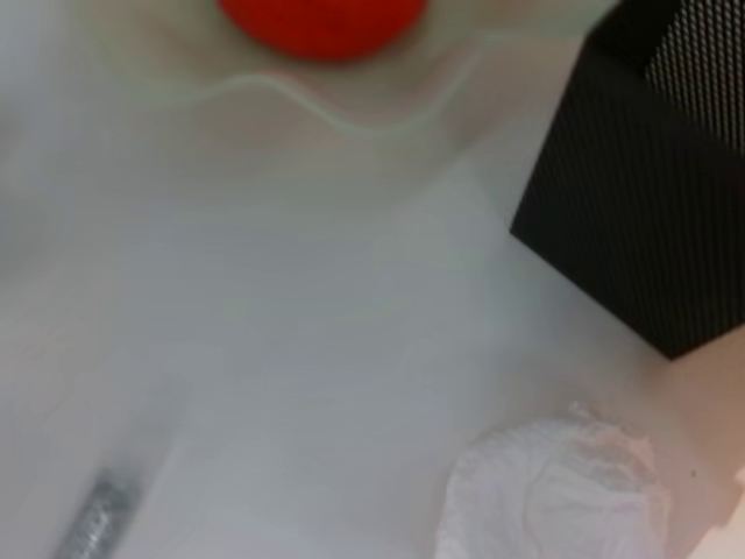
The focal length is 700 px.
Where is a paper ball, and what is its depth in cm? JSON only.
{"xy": [547, 496], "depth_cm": 23.0}
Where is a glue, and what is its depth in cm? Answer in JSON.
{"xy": [100, 524], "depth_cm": 23.0}
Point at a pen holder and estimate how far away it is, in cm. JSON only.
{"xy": [651, 174], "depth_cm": 17.1}
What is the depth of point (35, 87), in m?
0.28
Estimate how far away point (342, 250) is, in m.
0.26
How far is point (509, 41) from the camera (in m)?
0.28
